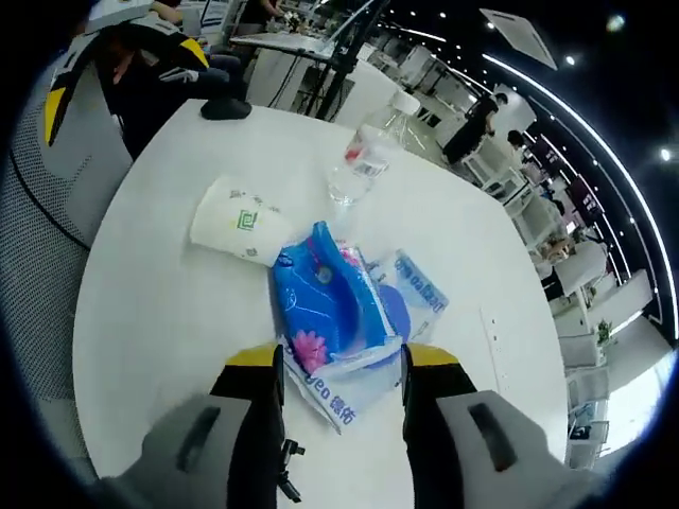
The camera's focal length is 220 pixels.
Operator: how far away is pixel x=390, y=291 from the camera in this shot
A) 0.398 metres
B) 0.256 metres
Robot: B
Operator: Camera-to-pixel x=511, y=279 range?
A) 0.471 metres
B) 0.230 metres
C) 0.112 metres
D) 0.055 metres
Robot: A
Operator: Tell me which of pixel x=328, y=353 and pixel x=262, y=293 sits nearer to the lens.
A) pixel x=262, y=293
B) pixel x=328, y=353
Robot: B
